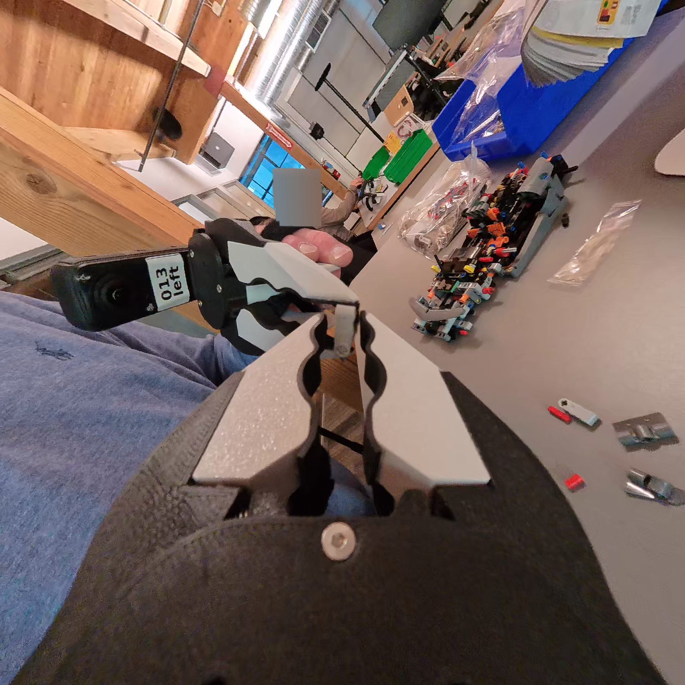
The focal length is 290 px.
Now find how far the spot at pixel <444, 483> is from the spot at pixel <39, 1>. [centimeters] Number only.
397.4

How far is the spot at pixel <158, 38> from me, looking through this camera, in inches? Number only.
109.6

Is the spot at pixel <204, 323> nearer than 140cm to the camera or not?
yes

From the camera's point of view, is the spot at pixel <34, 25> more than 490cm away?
no

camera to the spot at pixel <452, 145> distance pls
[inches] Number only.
21.7

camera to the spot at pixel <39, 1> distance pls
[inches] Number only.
83.4

